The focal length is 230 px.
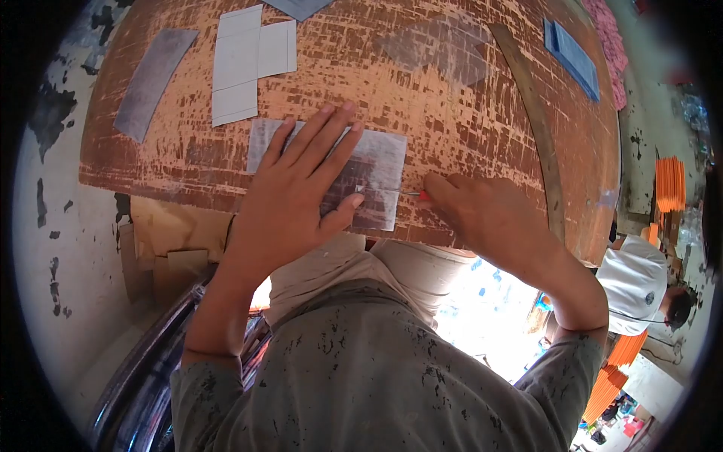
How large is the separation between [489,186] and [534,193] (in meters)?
0.166

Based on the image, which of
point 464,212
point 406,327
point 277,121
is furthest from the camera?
point 406,327

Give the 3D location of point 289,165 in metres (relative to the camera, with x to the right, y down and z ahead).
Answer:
(-0.074, -0.056, 0.208)

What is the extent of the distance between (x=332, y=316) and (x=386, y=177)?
0.744 ft

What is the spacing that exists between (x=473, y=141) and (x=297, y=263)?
0.361 m

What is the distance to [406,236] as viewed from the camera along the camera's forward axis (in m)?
0.268

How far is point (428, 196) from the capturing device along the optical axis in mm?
222

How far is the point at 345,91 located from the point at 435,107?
0.104 m

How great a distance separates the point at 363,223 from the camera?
0.846 feet

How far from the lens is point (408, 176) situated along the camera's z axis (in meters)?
0.252

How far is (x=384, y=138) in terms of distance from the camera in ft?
0.772

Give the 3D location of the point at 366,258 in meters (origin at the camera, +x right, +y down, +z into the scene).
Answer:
(-0.003, 0.067, 0.445)

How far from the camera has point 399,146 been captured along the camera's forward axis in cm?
24.0

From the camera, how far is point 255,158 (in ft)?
0.729

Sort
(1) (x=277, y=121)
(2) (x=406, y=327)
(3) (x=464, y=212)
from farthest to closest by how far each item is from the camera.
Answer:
1. (2) (x=406, y=327)
2. (1) (x=277, y=121)
3. (3) (x=464, y=212)

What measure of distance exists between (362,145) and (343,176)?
0.040 metres

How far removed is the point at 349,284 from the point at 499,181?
12.38 inches

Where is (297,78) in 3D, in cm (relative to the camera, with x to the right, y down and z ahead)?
(-7.8, -15.9, 20.9)

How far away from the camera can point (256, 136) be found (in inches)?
8.52

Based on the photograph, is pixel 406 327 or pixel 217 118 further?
pixel 406 327

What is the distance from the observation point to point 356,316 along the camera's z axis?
0.336 m
